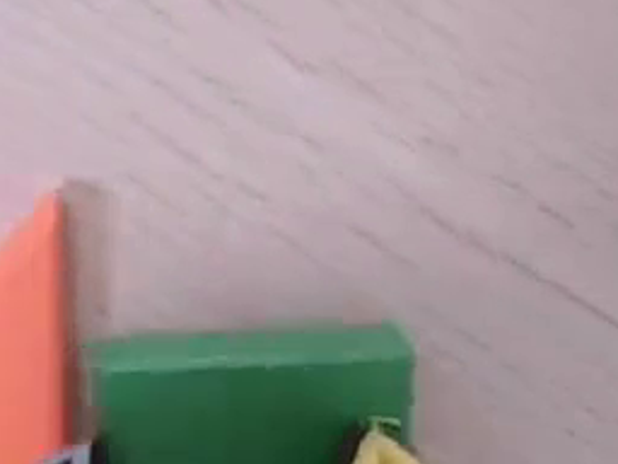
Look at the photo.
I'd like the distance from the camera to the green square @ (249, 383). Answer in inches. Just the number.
4.5

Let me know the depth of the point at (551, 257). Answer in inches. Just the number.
4.9

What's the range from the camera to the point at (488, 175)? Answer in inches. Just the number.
4.8

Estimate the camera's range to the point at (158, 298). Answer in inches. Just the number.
4.7

